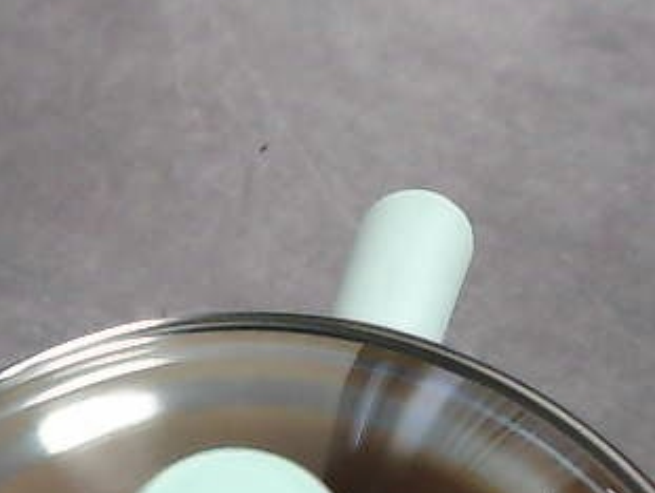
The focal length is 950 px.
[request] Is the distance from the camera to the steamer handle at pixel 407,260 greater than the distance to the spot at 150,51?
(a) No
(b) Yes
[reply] (a) No
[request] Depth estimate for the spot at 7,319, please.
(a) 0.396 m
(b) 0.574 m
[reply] (a) 0.396 m
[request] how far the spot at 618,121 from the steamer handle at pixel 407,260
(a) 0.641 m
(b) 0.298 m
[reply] (b) 0.298 m
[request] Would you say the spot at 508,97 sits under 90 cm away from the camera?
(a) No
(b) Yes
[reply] (b) Yes
